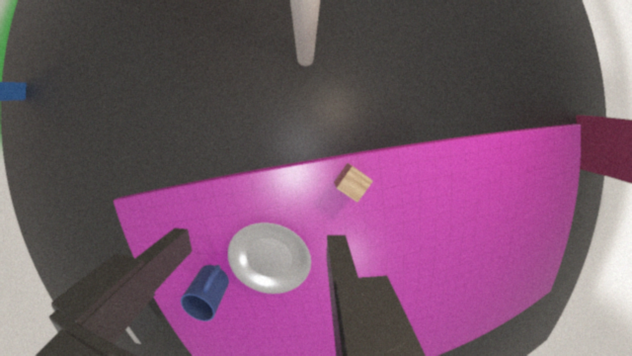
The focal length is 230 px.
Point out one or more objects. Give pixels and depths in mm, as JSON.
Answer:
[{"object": "mug", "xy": [208, 295], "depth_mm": 331}, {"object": "plate", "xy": [269, 258], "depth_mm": 403}, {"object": "cube", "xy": [353, 182], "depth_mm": 342}]

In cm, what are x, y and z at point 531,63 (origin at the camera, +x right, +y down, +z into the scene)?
(185.7, -98.2, 120.3)

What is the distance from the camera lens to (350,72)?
1.22 m

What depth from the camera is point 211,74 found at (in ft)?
3.87

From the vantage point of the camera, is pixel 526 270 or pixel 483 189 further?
pixel 526 270

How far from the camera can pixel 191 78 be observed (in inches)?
46.27

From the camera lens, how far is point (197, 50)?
1.14 m

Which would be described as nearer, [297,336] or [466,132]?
[297,336]

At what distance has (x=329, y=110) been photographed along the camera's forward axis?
125.7 cm

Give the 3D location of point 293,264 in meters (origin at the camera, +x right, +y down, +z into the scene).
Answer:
(-0.041, 0.159, 0.405)

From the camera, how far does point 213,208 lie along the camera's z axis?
383 mm

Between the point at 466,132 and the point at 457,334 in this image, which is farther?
the point at 466,132

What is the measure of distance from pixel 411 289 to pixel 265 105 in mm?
1140

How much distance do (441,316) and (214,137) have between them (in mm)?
1353

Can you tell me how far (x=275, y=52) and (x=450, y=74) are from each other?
1109 millimetres

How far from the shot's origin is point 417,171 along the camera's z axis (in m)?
0.38

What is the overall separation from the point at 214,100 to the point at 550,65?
288.8cm

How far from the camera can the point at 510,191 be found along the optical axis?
1.327ft
